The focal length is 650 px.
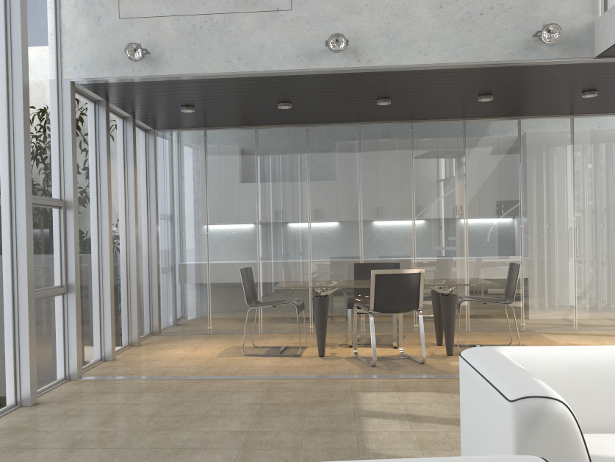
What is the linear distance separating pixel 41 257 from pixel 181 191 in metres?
3.30

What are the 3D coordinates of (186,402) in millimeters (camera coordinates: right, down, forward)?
(-918, 1306, 4898)

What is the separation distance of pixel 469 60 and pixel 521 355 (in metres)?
3.41

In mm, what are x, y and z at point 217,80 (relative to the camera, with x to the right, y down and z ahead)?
(-830, -1378, 5987)

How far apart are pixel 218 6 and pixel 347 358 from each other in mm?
3584

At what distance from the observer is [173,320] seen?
335 inches

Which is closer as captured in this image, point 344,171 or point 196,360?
point 196,360

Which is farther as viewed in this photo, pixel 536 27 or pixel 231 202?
pixel 231 202

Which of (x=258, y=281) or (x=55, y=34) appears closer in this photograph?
(x=55, y=34)

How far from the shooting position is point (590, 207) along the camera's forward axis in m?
8.33

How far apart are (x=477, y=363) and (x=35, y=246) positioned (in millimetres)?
3891

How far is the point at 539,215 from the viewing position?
8.33 m

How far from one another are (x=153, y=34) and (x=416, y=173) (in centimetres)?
393

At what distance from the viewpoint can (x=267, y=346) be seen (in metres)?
7.34

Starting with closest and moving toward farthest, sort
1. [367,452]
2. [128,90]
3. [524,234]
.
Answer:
[367,452] < [128,90] < [524,234]

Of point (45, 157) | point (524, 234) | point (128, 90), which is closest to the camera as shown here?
point (45, 157)

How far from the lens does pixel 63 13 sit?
5794 mm

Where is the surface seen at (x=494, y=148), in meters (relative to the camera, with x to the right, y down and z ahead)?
(2.36, -1.03, 8.37)

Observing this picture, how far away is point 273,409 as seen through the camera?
468cm

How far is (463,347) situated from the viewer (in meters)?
7.18

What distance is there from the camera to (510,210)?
27.3ft

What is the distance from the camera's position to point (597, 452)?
252 cm

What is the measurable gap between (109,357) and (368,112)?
4008mm
